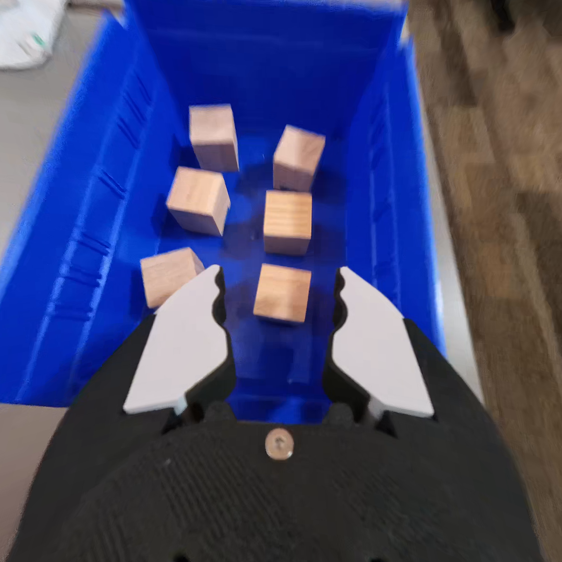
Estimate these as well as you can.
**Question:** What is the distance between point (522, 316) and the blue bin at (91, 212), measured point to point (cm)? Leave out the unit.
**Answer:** 134.9

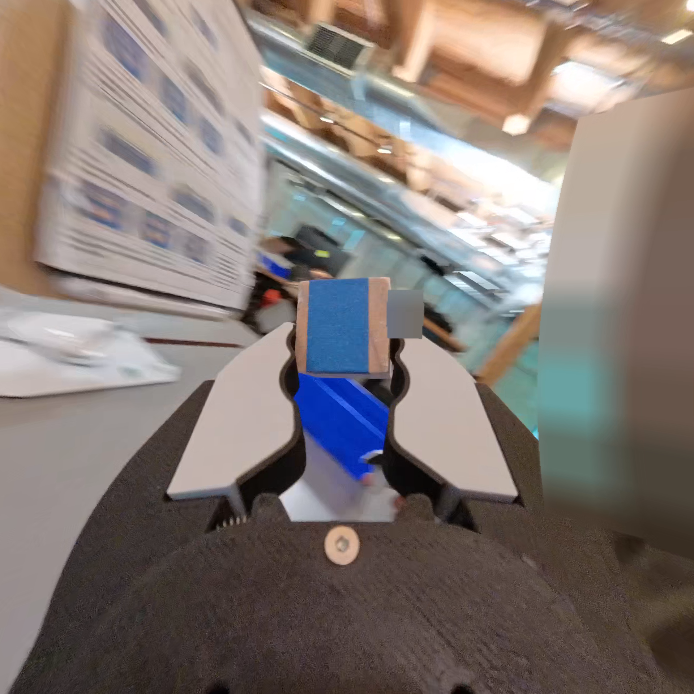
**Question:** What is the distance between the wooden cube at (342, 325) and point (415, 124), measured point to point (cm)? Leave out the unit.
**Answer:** 326.5

